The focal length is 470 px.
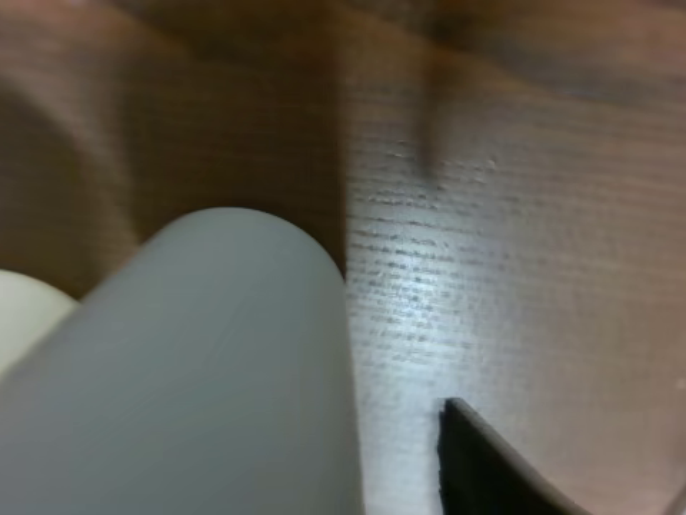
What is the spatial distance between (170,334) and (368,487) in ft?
0.489

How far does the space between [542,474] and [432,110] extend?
15.0 cm

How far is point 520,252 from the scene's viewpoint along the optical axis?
11.9 cm

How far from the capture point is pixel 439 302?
13.1 centimetres

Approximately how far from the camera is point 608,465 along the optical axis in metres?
0.170

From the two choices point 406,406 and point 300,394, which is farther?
point 406,406

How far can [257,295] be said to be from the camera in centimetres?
8.9

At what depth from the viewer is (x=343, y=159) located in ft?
0.355

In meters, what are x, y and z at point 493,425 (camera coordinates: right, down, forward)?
(0.053, 0.059, 0.161)

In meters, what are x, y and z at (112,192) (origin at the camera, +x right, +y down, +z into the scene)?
(-0.058, -0.016, 0.118)

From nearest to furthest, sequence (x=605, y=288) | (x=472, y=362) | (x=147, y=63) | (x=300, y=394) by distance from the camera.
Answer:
(x=300, y=394) → (x=147, y=63) → (x=605, y=288) → (x=472, y=362)

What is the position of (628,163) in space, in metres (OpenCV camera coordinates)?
(0.064, -0.021, 0.103)

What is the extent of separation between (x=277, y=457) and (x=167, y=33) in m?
0.084

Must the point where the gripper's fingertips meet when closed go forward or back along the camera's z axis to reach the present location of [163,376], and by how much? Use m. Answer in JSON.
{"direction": "back", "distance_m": 0.028}

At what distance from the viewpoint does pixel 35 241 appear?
129 millimetres

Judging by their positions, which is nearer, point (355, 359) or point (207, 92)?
point (207, 92)

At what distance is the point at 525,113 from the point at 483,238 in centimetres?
3.2

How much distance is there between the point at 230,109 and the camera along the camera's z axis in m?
0.103

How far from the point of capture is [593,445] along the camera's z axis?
164 millimetres

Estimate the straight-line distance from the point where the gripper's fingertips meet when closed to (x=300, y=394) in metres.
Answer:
0.023

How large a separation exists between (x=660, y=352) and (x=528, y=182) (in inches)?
2.94

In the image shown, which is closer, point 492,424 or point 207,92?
point 207,92

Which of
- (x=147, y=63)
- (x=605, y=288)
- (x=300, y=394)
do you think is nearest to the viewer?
(x=300, y=394)

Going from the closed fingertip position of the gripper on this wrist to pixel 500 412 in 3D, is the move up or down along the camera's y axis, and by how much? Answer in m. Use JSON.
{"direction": "down", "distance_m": 0.019}

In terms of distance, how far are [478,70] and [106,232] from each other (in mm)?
101

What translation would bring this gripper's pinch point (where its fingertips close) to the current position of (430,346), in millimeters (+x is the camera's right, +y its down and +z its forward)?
(26, -7, 46)

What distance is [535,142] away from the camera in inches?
4.02
